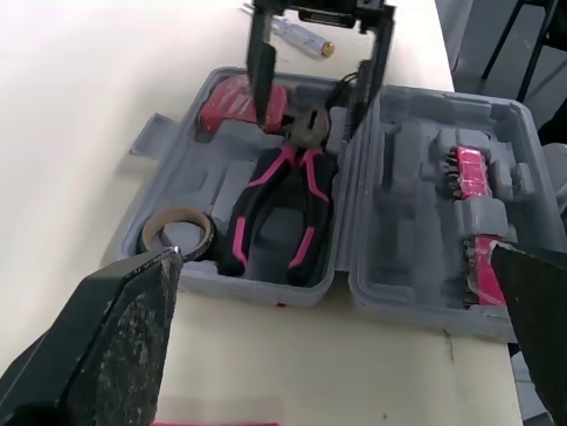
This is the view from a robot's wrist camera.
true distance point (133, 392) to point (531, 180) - 278 millimeters
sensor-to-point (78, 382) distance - 59 millimeters
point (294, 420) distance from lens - 203 millimeters
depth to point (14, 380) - 59 millimeters
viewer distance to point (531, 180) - 282 millimeters
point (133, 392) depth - 73 millimeters
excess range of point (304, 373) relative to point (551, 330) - 139 millimeters
